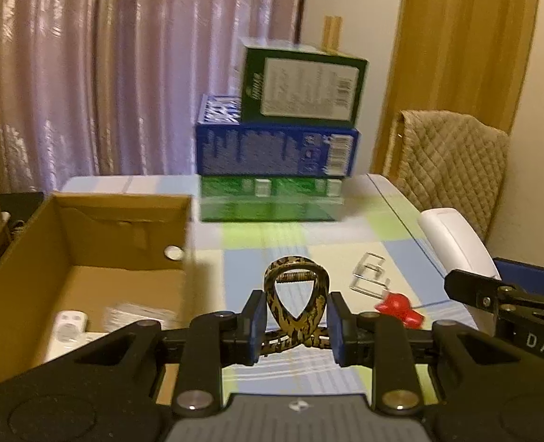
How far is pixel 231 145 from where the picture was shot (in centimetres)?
57.2

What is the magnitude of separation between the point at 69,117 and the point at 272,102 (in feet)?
4.289

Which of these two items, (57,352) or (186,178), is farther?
(186,178)

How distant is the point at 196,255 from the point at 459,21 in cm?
83.9

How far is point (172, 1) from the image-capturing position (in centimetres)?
125.4

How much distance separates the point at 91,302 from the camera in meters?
0.444

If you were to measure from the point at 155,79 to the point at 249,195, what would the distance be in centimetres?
109.7

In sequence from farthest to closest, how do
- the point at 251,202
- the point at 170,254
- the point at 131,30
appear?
the point at 131,30
the point at 251,202
the point at 170,254

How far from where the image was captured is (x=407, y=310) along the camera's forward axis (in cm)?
44.1

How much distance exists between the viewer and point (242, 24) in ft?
4.337

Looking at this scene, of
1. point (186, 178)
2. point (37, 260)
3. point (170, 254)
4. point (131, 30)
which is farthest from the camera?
point (131, 30)

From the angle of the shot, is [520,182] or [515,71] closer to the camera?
[515,71]

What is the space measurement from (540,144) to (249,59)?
899 millimetres

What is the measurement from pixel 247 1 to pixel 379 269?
1256 millimetres

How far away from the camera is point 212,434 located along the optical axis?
52 mm

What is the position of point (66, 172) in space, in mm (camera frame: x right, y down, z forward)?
(-1025, -234, 1525)

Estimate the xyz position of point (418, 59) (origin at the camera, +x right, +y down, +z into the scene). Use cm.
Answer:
(35.8, -40.0, 75.2)

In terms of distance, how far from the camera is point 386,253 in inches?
24.20

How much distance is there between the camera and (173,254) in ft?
1.692

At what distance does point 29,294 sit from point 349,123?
1.829ft

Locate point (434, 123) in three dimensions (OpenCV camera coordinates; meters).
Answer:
(0.411, -0.249, 0.804)

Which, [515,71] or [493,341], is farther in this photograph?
[515,71]

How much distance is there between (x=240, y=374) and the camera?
0.385 meters
